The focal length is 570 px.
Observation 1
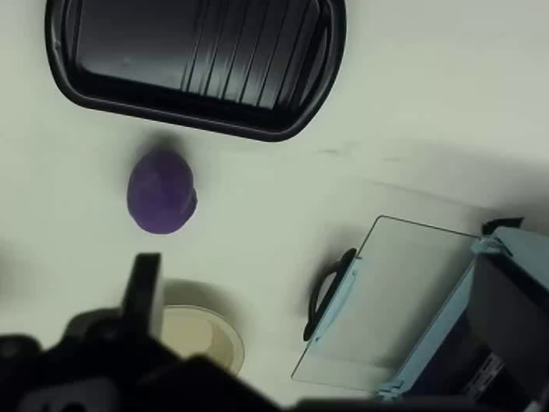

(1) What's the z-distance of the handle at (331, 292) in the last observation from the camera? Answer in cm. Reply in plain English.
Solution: The handle at (331, 292) in the last observation sits about 64.4 cm away.
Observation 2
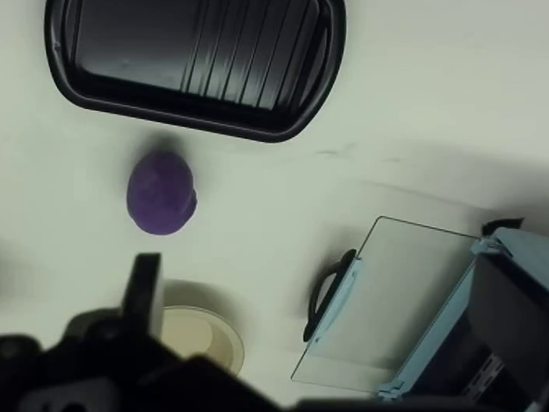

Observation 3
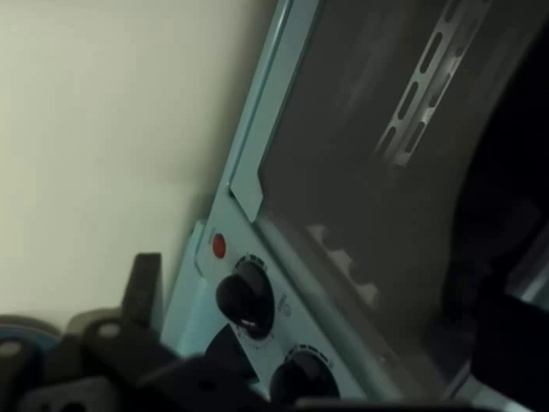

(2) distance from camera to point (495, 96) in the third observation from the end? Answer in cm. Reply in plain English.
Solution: I'd say 59.9 cm.
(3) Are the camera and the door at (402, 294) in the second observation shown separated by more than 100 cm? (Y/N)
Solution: N
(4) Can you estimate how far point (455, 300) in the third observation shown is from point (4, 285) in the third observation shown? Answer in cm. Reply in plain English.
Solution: About 24.2 cm, straight-line.
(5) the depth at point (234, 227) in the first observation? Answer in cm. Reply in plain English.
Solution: Looks like 63.2 cm.
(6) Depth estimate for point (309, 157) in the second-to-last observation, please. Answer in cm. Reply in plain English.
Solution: About 60.0 cm from the camera.
